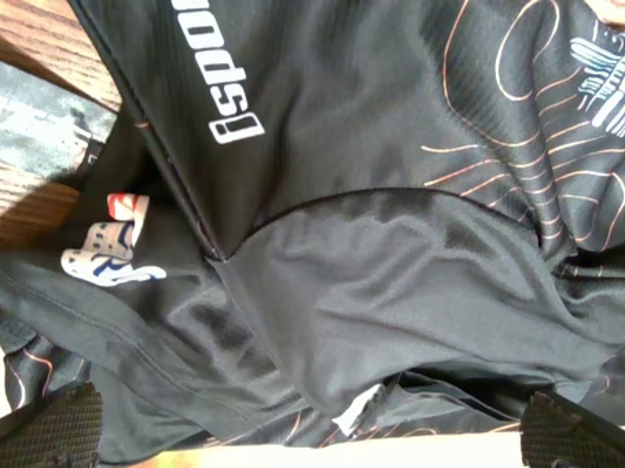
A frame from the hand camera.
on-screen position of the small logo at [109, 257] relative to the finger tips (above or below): above
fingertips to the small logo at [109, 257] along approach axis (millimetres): 53
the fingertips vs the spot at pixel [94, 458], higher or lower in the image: higher
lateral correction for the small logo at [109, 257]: left
